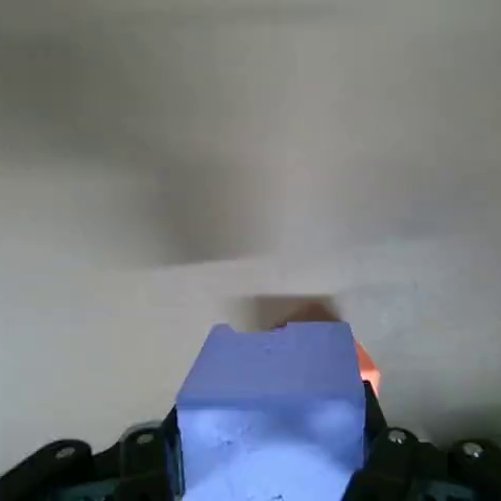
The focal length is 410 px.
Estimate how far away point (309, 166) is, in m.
0.27
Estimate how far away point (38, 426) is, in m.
0.28
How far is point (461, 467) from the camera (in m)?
0.10
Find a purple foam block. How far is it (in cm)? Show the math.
Position in the image: (269, 402)
Edge pixels: (177, 411), (364, 411)
Span in pixels = 364 - 177 = 187 px
Physical span ≈ 5.5 cm
Depth = focal length × physical span / span in pixels = 410 × 5.5 / 187 = 12.1 cm
